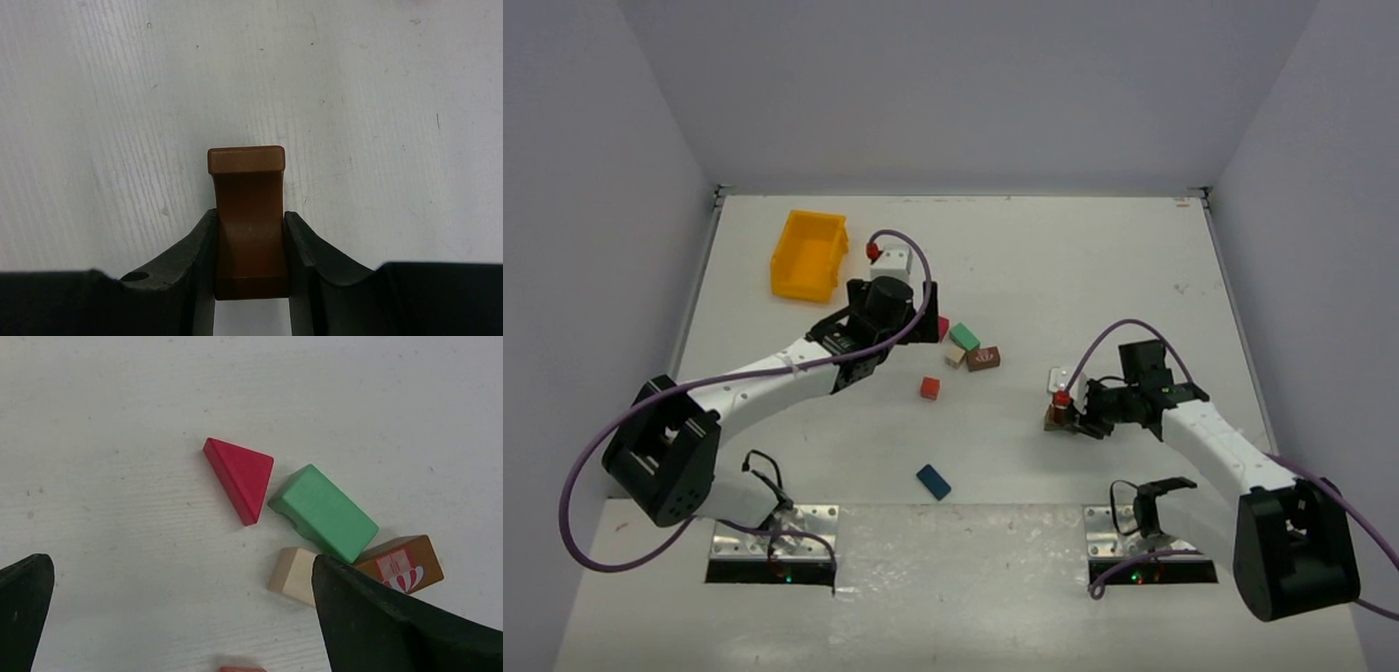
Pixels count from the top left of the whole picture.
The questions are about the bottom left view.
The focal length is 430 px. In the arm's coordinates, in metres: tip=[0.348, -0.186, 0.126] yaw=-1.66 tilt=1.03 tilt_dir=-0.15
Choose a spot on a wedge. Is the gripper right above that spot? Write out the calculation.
Wedge: at (239, 476)
Spot straight below the gripper: (166, 589)
Gap right in the picture ~ 0.041 m
Gap up in the picture ~ 0.066 m
Picture right, in the arm's axes = (cos(yaw), sin(yaw)) = (cos(-1.66), sin(-1.66)) = (-0.089, -0.996)
Picture up, in the arm's axes = (-sin(yaw), cos(yaw)) = (0.996, -0.089)
Move = gap right * picture right + gap up * picture up = 0.041 * (-0.089, -0.996) + 0.066 * (0.996, -0.089) = (0.062, -0.047) m
New position = tip + move = (0.348, -0.186) + (0.062, -0.047) = (0.410, -0.233) m
Distance to move = sqrt(0.062**2 + (-0.047)**2) = 0.078 m
Lined up (within 0.02 m)? 0.078 >= 0.02, so no
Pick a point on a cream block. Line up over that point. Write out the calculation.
Cream block: at (294, 575)
Spot straight below the gripper: (166, 589)
Gap right in the picture ~ 0.074 m
Gap up in the picture ~ 0.009 m
Picture right, in the arm's axes = (cos(yaw), sin(yaw)) = (cos(-1.66), sin(-1.66)) = (-0.089, -0.996)
Picture up, in the arm's axes = (-sin(yaw), cos(yaw)) = (0.996, -0.089)
Move = gap right * picture right + gap up * picture up = 0.074 * (-0.089, -0.996) + 0.009 * (0.996, -0.089) = (0.002, -0.075) m
New position = tip + move = (0.348, -0.186) + (0.002, -0.075) = (0.350, -0.261) m
Distance to move = sqrt(0.002**2 + (-0.075)**2) = 0.075 m
Lined up already (within 0.02 m)? 0.075 >= 0.02, so no
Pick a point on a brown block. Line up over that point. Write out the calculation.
Brown block: at (400, 563)
Spot straight below the gripper: (166, 589)
Gap right in the picture ~ 0.141 m
Gap up in the picture ~ 0.016 m
Picture right, in the arm's axes = (cos(yaw), sin(yaw)) = (cos(-1.66), sin(-1.66)) = (-0.089, -0.996)
Picture up, in the arm's axes = (-sin(yaw), cos(yaw)) = (0.996, -0.089)
Move = gap right * picture right + gap up * picture up = 0.141 * (-0.089, -0.996) + 0.016 * (0.996, -0.089) = (0.003, -0.142) m
New position = tip + move = (0.348, -0.186) + (0.003, -0.142) = (0.351, -0.328) m
Distance to move = sqrt(0.003**2 + (-0.142)**2) = 0.142 m
Lined up already (within 0.02 m)? 0.142 >= 0.02, so no
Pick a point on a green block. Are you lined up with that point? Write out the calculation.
Green block: at (323, 513)
Spot straight below the gripper: (166, 589)
Gap right in the picture ~ 0.093 m
Gap up in the picture ~ 0.045 m
Picture right, in the arm's axes = (cos(yaw), sin(yaw)) = (cos(-1.66), sin(-1.66)) = (-0.089, -0.996)
Picture up, in the arm's axes = (-sin(yaw), cos(yaw)) = (0.996, -0.089)
Move = gap right * picture right + gap up * picture up = 0.093 * (-0.089, -0.996) + 0.045 * (0.996, -0.089) = (0.037, -0.097) m
New position = tip + move = (0.348, -0.186) + (0.037, -0.097) = (0.385, -0.283) m
Distance to move = sqrt(0.037**2 + (-0.097)**2) = 0.104 m
Lined up (within 0.02 m)? 0.104 >= 0.02, so no
